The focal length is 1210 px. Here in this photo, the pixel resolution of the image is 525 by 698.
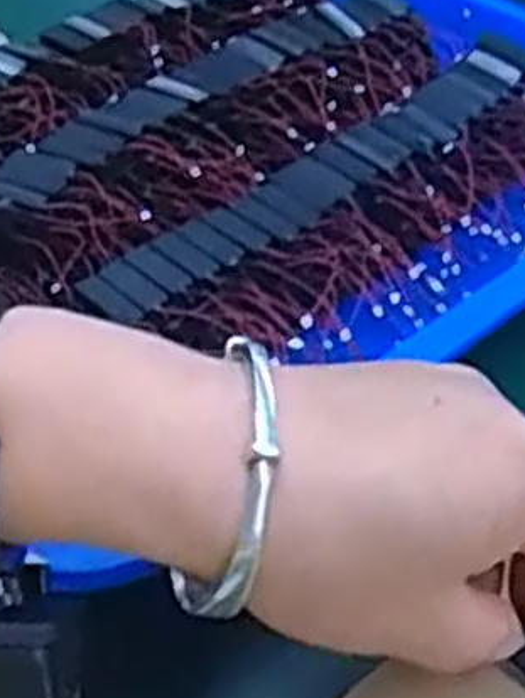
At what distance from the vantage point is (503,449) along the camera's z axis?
271mm

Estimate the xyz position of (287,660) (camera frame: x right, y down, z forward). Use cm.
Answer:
(0.7, 8.7, 35.2)

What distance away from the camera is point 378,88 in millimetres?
502

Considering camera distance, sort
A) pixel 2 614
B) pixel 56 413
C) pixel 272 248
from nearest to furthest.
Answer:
pixel 56 413 < pixel 2 614 < pixel 272 248

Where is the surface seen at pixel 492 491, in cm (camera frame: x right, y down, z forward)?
(4.9, 3.0, 26.4)

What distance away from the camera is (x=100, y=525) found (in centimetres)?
26.5

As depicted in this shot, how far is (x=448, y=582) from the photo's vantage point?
27.0cm

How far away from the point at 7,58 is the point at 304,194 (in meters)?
0.16

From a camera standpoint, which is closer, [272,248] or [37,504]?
[37,504]

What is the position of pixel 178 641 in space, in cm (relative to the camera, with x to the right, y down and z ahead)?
(-2.4, 8.3, 35.8)

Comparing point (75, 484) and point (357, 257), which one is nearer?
point (75, 484)

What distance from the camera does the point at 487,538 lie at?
0.27m

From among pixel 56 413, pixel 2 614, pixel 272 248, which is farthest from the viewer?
pixel 272 248

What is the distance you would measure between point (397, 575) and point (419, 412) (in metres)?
0.04

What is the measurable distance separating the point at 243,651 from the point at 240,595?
0.299 ft

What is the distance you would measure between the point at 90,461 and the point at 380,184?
0.22 meters

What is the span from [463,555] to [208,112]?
259mm

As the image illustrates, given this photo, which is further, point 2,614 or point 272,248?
point 272,248

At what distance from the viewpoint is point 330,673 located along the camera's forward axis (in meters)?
0.35

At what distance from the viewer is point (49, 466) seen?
0.26 m

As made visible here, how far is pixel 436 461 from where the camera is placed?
10.42 inches

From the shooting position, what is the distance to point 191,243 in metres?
0.41

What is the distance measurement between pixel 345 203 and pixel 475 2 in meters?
0.18
